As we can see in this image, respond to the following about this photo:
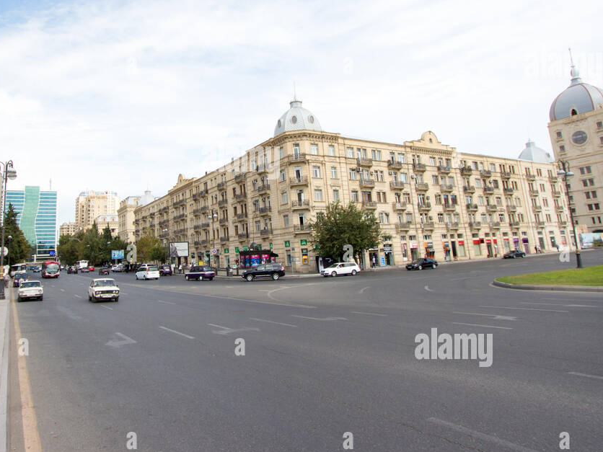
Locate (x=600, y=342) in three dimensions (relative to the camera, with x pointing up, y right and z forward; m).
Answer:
(-2.17, 5.61, 9.60)

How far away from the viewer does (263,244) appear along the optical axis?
60.1m

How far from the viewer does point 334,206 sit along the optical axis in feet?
170

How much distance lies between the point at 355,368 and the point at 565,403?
2.95 metres

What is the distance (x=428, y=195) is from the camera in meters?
67.8

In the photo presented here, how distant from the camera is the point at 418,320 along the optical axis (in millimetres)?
13405

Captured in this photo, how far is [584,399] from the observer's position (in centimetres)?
615

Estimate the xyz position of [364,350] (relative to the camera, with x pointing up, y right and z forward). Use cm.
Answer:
(-246, 120, 941)

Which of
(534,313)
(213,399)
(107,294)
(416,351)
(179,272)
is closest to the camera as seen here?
(213,399)

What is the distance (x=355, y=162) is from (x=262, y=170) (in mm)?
12412

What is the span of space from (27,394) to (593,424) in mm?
7473

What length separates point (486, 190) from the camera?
76861 mm

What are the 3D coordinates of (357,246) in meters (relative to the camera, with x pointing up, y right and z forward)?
(-2.10, 5.91, 51.09)

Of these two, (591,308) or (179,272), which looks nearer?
(591,308)

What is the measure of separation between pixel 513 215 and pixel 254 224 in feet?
150

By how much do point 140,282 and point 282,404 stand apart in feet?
144

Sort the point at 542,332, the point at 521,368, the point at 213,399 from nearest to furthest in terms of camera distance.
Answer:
the point at 213,399, the point at 521,368, the point at 542,332

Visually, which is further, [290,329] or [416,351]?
[290,329]

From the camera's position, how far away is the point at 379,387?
6791 millimetres

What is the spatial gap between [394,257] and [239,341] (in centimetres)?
5309

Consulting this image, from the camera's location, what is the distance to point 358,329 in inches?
475

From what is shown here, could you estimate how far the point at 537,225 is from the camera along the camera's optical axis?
85.6 m
